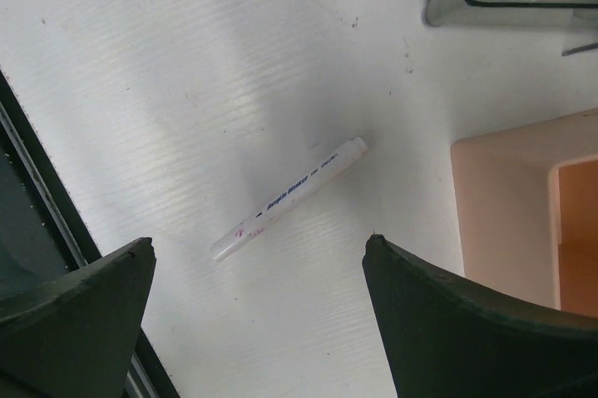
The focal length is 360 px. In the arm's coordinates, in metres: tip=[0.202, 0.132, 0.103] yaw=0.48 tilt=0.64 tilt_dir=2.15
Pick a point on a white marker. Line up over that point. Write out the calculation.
White marker: at (348, 153)
Spot straight below the gripper: (269, 195)
Offset right in the image ≈ 0.048 m
Offset up in the image ≈ 0.028 m
Image right, in the arm's axes = (cos(yaw), sin(yaw)) = (cos(0.48), sin(0.48)) = (0.887, 0.462)
Image up, in the arm's axes = (-sin(yaw), cos(yaw)) = (-0.462, 0.887)
Move = offset right × image right + offset up × image up = 0.048 × (0.887, 0.462) + 0.028 × (-0.462, 0.887) = (0.030, 0.047) m
New position = tip + move = (0.202, 0.132) + (0.030, 0.047) = (0.232, 0.179) m
Length of the move = √(0.030² + 0.047²) = 0.056 m
Lined up before the move (within 0.02 m)? 0.056 ≥ 0.02, so no
